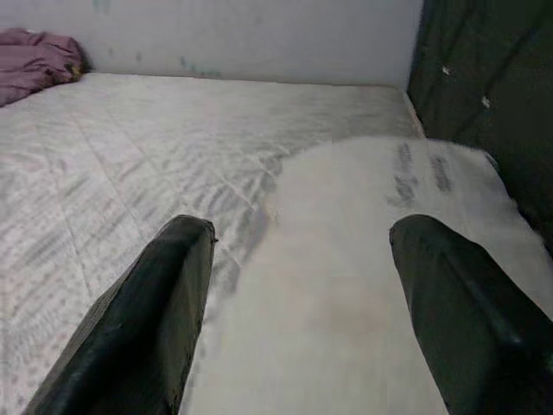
Q1. Give me the range from the camera to the pillow at pixel (363, 259).
A1. Looks like 11.0 in.

Q2. Depth of the point at (163, 200) from the viewer?
A2. 25.1 in, roughly.

Q3. Give the depth of the point at (90, 278) relative to the camera.
A3. About 18.9 in.

Q4. Camera-to-point at (506, 98) range?
A4. The depth is 18.6 in.

Q5. Given the point at (451, 255) and the point at (84, 279), return the one closer to the camera.
A5. It looks like the point at (451, 255) is nearer.

Q6. Does the point at (514, 42) sit beyond the 25 in mark from the camera?
A6. no

Q7. I'd like the distance from the camera to the point at (38, 307).
A7. Estimated at 17.4 in.

